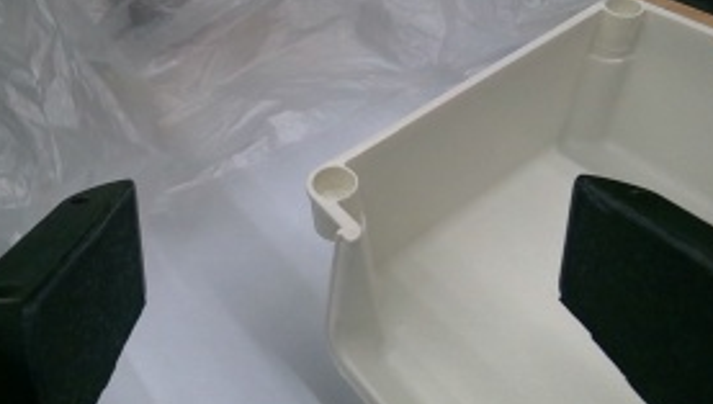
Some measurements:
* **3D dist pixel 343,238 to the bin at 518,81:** 0.125 m
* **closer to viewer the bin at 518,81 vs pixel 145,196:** The bin at 518,81
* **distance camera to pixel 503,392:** 0.239 m
